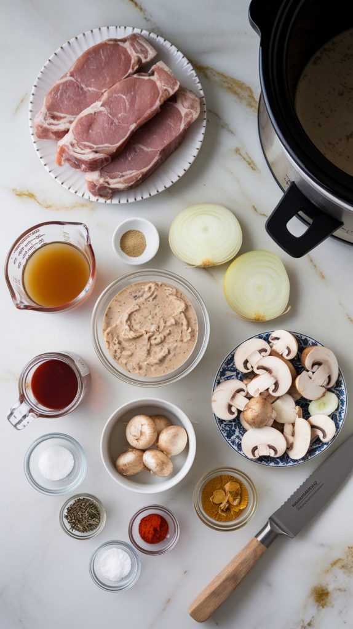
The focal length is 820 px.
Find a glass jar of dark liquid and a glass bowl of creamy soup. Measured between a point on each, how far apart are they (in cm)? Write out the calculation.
Glass jar of dark liquid: pixel (50, 387), depth ≈ 98.3 cm
Glass bowl of creamy soup: pixel (150, 328), depth ≈ 97.5 cm
Gap in the image plane ≈ 14.1 cm
Depth gap = 98.3 - 97.5 = 0.8 cm
Straight-line distance = sqrt(gap in the image plane^2 + depth gap^2) = sqrt(14.1^2 + 0.8^2) = 14.1 cm
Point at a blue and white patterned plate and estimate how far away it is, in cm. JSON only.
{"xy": [238, 429], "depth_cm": 98.3}
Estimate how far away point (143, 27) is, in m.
1.01
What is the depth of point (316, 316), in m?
1.01
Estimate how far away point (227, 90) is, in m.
1.01
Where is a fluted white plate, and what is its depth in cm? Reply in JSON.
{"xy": [164, 168], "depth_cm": 99.8}
